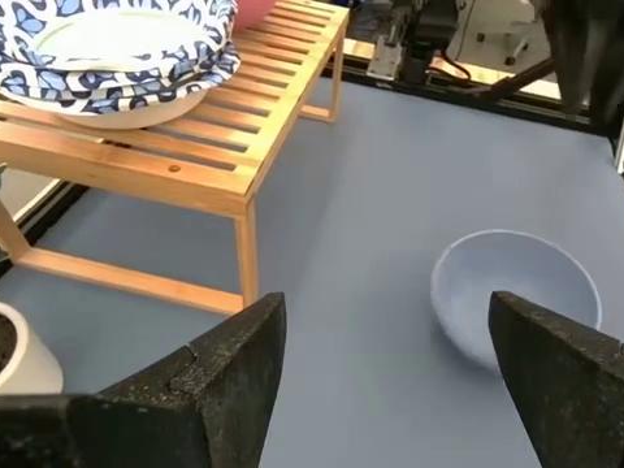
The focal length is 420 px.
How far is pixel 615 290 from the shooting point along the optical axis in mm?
475

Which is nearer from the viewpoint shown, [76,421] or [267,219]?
[76,421]

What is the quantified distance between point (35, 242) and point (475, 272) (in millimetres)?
477

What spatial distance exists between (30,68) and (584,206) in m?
0.651

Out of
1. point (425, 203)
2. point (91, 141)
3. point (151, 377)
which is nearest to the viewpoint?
point (151, 377)

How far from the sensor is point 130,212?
0.508 meters

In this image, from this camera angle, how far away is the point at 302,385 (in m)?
0.382

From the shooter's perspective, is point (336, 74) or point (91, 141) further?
point (336, 74)

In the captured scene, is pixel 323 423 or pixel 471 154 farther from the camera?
pixel 471 154

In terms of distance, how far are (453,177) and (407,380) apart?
0.329m

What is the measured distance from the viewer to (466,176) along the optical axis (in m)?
0.608

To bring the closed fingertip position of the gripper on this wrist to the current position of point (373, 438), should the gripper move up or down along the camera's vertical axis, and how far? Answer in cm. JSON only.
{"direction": "down", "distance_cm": 15.6}

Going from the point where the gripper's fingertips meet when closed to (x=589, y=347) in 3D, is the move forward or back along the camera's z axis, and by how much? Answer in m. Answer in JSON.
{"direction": "back", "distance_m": 0.039}

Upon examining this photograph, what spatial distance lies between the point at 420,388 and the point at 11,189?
0.473m

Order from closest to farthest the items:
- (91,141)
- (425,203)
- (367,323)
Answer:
1. (91,141)
2. (367,323)
3. (425,203)

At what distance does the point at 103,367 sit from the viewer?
38.0 cm

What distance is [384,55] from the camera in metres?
0.793

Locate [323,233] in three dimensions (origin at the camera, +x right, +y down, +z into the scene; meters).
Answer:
(0.015, -0.001, 0.509)

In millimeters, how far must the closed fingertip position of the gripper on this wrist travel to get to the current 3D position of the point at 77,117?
297

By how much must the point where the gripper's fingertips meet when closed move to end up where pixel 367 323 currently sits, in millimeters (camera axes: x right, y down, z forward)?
(37, 71, 321)

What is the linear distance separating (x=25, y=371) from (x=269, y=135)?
0.815 feet

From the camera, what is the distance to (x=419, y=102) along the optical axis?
2.429 feet

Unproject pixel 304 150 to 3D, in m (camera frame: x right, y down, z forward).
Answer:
(-0.009, -0.122, 0.619)

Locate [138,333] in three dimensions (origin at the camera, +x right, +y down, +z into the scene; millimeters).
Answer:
(-159, 92, 405)

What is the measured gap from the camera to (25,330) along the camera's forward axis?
1.069ft

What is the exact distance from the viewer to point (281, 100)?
1.278ft
